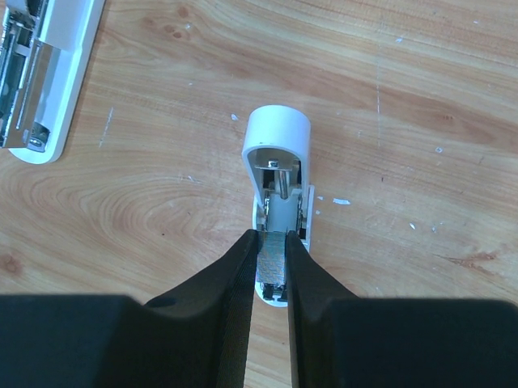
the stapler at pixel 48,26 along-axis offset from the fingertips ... 0.075 m
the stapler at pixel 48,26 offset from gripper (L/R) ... left 0.101 m
